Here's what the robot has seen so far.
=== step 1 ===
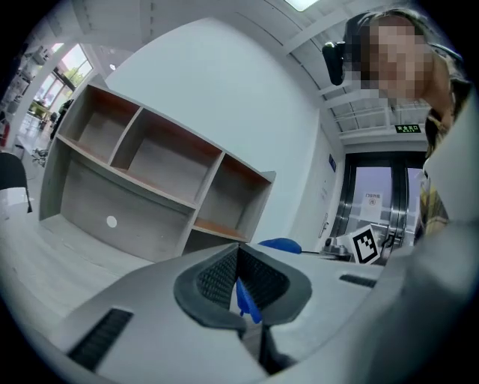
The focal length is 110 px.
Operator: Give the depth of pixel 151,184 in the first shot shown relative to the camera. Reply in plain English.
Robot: 15.1 in or so.
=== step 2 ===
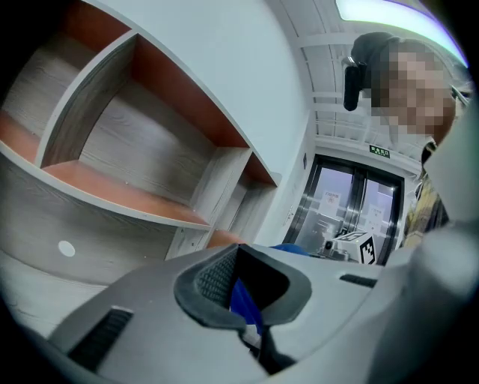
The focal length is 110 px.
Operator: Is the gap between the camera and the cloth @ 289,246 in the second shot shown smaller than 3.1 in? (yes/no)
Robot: No
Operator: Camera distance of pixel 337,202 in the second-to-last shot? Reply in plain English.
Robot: Estimated at 54.3 in.
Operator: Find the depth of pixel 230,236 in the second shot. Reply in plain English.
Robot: The depth is 17.6 in.
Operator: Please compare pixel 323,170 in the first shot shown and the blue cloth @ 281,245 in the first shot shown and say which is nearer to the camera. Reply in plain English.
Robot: The blue cloth @ 281,245 in the first shot shown is closer.
